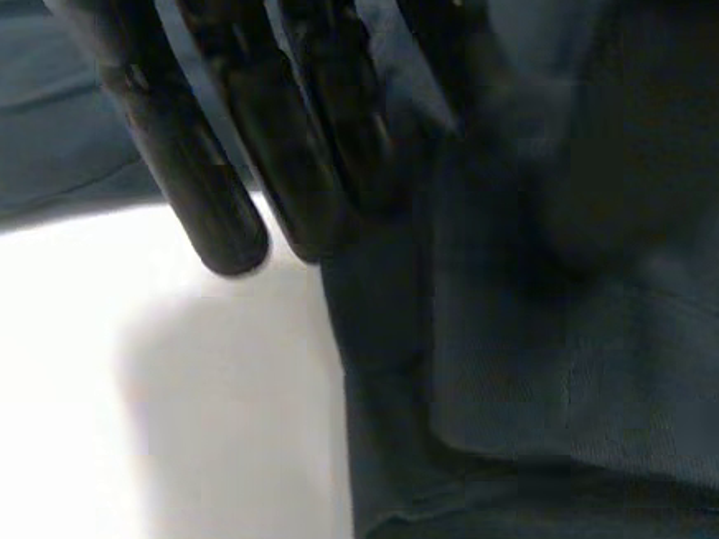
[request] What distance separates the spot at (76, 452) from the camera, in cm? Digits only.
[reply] 30.2
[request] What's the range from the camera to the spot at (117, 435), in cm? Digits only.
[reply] 30.2
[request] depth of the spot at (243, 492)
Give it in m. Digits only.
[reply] 0.278
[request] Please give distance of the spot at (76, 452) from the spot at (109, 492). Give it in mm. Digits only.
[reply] 27
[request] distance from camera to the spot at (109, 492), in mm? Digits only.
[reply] 290
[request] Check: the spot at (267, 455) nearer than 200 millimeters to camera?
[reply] No.
